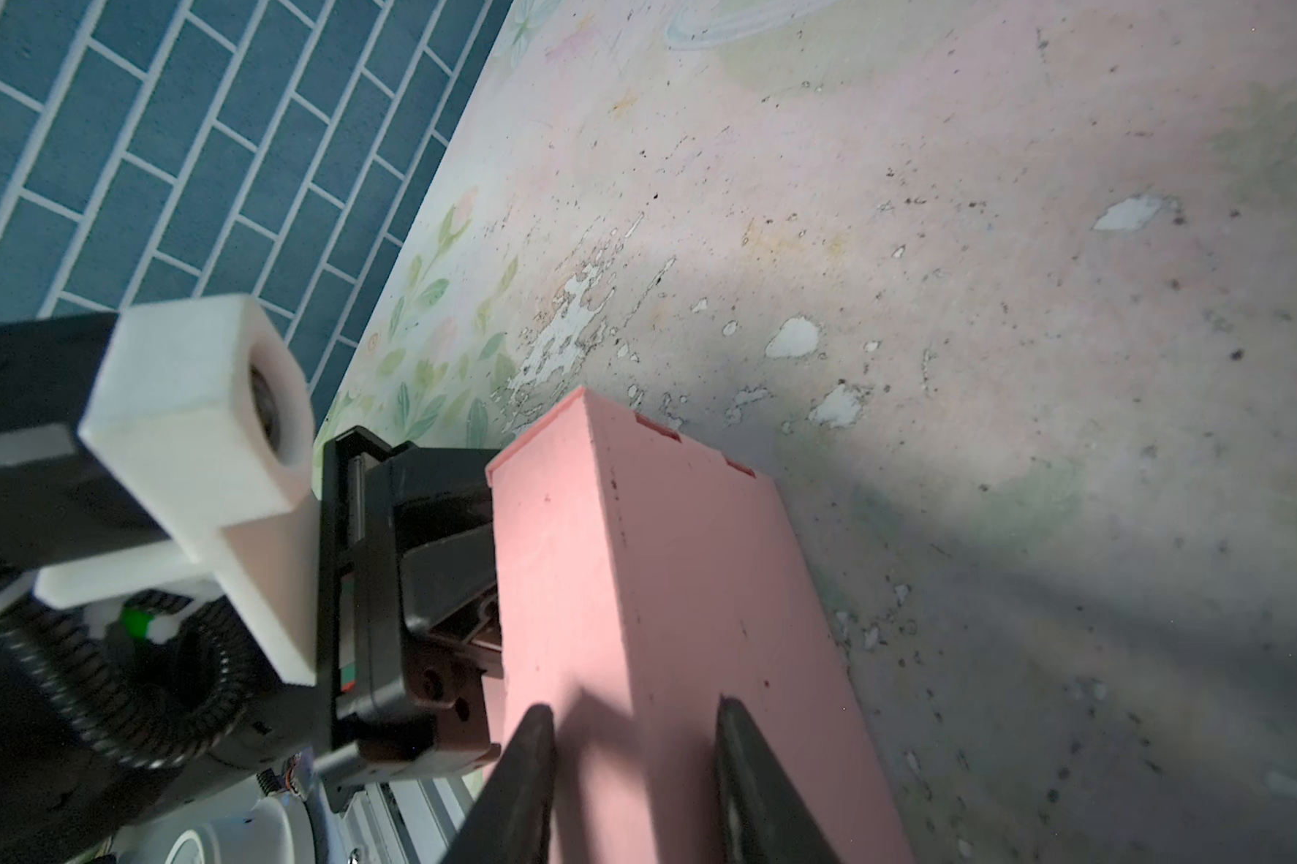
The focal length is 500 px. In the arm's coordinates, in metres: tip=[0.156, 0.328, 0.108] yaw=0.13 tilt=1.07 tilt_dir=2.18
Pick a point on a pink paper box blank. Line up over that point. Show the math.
Pink paper box blank: at (658, 597)
Going straight down, the gripper lands at: (624, 729)
Gap right in the picture: about 0.006 m
Gap up in the picture: about 0.023 m
Picture right, in the arm's axes = (cos(yaw), sin(yaw)) = (cos(0.13), sin(0.13)) = (0.992, 0.130)
Picture up, in the arm's axes = (-sin(yaw), cos(yaw)) = (-0.130, 0.992)
Move = gap right * picture right + gap up * picture up = 0.006 * (0.992, 0.130) + 0.023 * (-0.130, 0.992) = (0.003, 0.024) m
Target = tip + move = (0.156, 0.328) + (0.003, 0.024) = (0.159, 0.352) m
Distance to move = sqrt(0.003^2 + 0.024^2) = 0.024 m
Lined up to begin with (within 0.02 m)? 0.024 >= 0.02, so no
